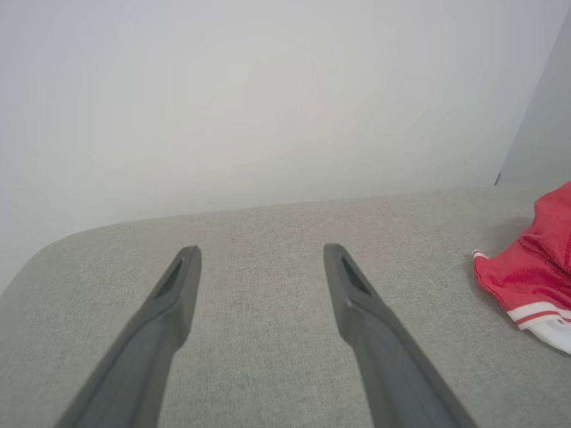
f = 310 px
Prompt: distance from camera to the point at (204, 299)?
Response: 11.8 inches

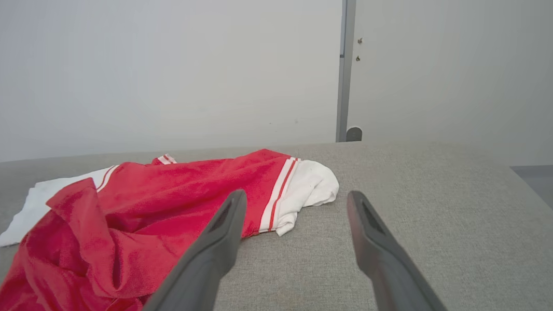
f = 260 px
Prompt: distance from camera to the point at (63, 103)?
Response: 24.6 inches

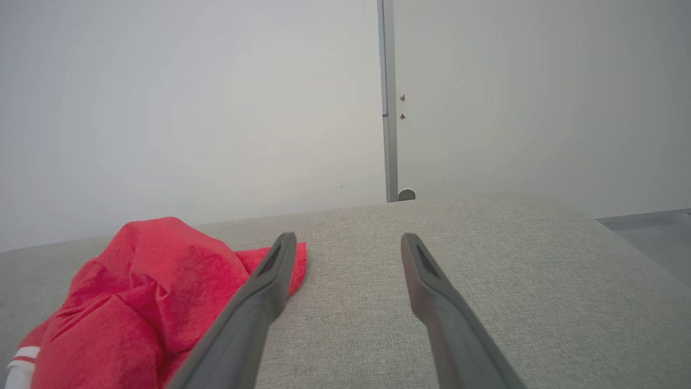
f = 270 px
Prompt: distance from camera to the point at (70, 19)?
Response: 16.6 inches

